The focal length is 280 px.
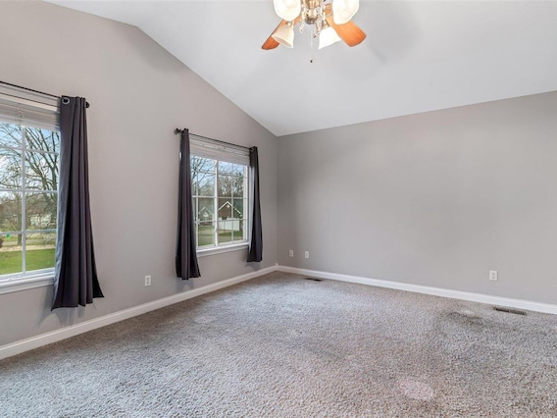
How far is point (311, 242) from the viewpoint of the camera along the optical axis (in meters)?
4.73

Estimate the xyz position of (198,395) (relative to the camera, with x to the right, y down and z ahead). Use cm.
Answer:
(-50, 117, 174)

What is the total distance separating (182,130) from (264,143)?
1699mm

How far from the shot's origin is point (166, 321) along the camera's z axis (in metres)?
2.85

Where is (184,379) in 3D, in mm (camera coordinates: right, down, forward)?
(-642, 1168, 1907)

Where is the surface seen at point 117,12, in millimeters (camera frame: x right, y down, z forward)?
(-1553, -1893, 2676)

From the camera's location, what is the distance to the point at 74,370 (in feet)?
6.58

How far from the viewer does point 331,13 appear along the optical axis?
6.70 feet

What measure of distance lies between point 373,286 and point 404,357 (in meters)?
2.00

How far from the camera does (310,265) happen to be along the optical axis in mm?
4754

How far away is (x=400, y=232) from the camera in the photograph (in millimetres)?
3949

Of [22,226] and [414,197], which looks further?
[414,197]

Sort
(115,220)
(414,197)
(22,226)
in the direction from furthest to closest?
(414,197) → (115,220) → (22,226)

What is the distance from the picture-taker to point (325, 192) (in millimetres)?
4582

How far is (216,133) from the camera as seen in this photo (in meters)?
3.90

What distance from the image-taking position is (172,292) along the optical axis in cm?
337

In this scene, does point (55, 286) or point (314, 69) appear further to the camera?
point (314, 69)

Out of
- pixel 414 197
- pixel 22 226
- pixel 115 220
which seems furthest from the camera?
pixel 414 197

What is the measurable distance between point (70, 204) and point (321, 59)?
2.89m

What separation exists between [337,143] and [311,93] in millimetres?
1003

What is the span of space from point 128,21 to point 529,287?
17.3 feet

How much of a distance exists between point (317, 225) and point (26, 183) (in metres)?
3.65

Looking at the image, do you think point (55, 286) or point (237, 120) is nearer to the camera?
point (55, 286)
